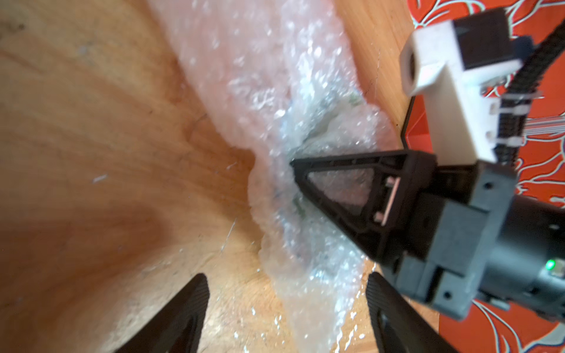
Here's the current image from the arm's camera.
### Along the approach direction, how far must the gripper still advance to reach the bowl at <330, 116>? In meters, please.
~0.079 m

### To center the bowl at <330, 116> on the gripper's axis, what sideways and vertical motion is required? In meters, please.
right 0.033 m; up 0.058 m

